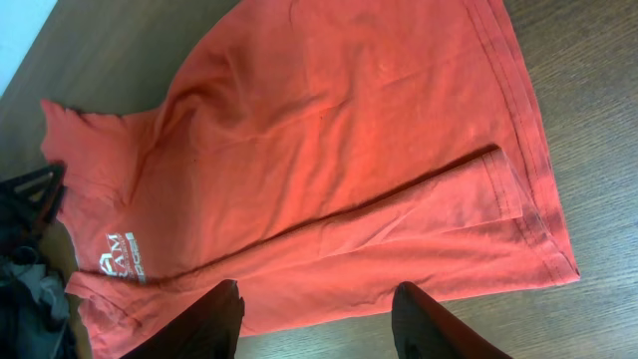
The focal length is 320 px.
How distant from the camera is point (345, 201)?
31.8cm

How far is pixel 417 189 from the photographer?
28.5 centimetres

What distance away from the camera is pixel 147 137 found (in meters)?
0.430

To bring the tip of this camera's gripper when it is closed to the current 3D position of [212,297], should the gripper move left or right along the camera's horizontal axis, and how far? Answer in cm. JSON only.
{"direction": "left", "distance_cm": 2.5}

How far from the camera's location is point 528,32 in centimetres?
23.8

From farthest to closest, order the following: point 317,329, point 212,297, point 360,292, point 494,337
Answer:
1. point 317,329
2. point 360,292
3. point 494,337
4. point 212,297

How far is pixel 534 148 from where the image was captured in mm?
245

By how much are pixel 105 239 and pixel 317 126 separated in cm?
40.3

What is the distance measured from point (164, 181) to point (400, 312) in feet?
1.330

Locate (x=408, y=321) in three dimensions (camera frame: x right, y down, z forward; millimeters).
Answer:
(23, 36, 82)

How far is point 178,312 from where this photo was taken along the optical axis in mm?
446

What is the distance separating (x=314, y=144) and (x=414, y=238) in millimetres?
131

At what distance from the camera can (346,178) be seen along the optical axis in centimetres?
31.4

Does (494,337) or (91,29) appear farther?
(91,29)

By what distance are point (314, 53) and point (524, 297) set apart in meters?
0.283

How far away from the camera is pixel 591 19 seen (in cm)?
22.2

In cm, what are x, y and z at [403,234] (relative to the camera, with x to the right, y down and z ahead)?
(8.0, 5.1, 29.6)

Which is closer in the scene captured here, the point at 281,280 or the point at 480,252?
the point at 480,252

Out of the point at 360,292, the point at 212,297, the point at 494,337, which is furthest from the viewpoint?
the point at 360,292

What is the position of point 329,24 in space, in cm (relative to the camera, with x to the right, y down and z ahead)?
(1.3, -14.5, 30.3)

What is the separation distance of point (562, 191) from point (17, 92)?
79.6 centimetres

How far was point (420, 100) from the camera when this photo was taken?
0.276 metres

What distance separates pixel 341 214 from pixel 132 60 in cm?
34.7

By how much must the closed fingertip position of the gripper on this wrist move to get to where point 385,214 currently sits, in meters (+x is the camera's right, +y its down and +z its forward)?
(0.063, -0.002, 0.202)

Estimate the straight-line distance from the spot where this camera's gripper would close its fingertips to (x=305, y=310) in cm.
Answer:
28.0

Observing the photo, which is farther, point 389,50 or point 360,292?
point 360,292

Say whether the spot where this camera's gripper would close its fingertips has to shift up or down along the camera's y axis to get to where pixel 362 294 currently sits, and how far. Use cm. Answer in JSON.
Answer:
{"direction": "down", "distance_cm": 8.1}
